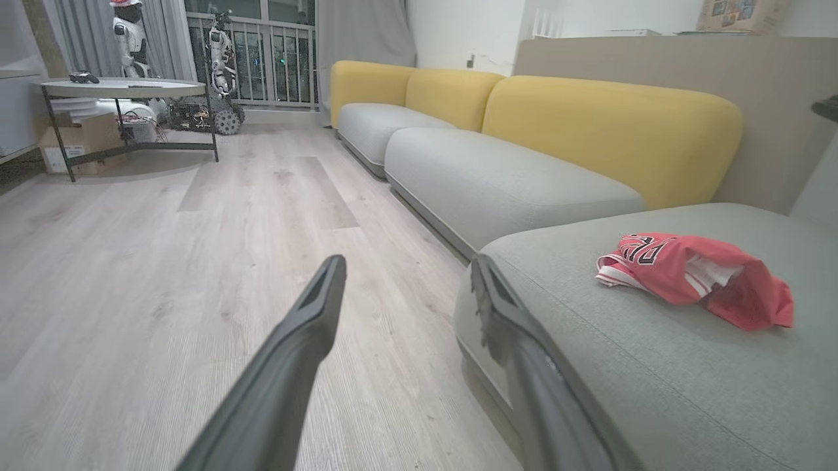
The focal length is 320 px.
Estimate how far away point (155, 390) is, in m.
0.63
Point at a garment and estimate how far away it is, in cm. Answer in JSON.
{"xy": [691, 269], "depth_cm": 40.6}
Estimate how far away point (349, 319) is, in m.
0.88
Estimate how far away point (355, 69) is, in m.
2.72
